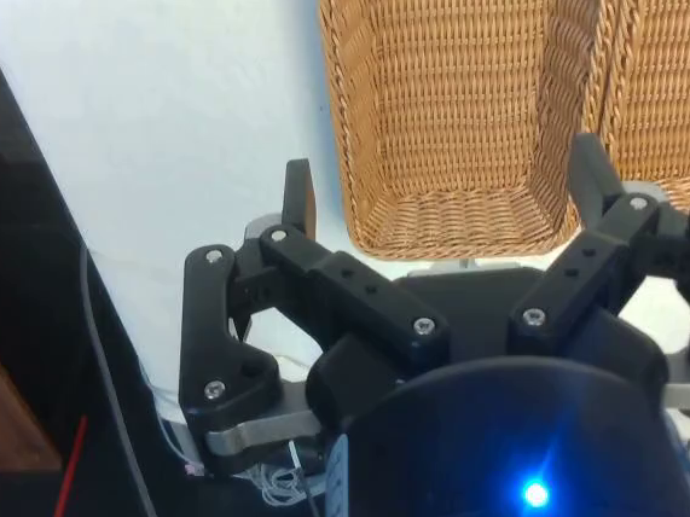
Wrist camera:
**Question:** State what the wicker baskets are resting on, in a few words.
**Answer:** A white surface

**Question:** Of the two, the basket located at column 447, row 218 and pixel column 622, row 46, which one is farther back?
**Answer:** The basket located at column 447, row 218.

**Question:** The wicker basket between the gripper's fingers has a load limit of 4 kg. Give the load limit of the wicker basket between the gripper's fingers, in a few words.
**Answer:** 4 kg

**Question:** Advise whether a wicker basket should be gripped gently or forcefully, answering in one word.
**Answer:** Gently

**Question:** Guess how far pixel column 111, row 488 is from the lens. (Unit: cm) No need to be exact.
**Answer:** Around 113 centimeters.

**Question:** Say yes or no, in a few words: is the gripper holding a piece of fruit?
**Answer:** No, it holds nothing

